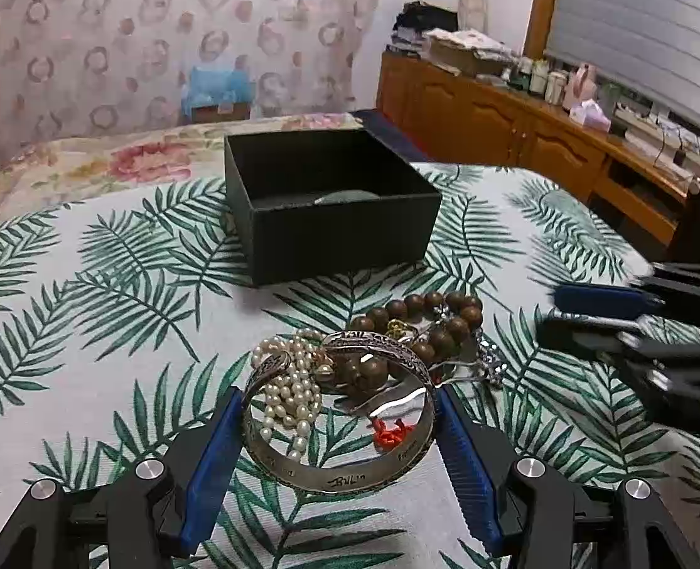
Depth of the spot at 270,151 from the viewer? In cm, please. 30.5 cm
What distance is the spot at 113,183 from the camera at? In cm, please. 89.3 cm
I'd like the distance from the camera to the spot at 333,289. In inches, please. 9.8 in
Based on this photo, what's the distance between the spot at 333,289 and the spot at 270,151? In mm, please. 139 mm
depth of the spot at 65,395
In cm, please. 15.8 cm
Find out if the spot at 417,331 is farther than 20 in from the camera no
